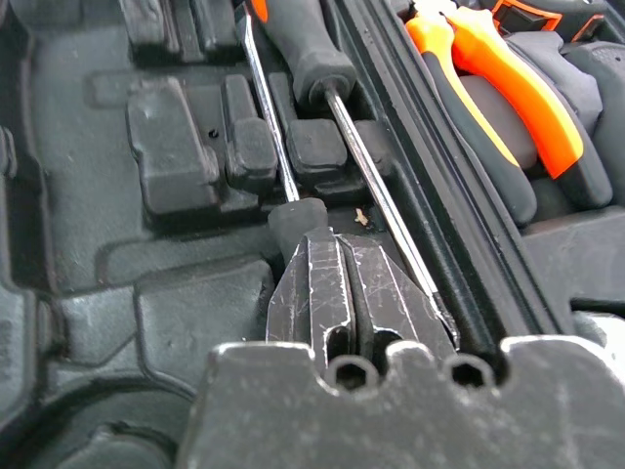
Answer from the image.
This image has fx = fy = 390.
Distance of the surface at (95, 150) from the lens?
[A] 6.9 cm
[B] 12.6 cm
B

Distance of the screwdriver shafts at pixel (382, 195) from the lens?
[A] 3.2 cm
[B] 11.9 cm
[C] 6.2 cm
B

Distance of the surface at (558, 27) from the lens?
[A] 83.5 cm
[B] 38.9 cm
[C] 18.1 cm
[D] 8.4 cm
C

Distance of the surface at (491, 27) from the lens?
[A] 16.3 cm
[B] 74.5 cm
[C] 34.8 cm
A

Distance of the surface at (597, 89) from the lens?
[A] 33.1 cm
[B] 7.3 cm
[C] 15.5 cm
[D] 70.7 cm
C

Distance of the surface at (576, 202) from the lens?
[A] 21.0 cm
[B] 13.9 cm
B

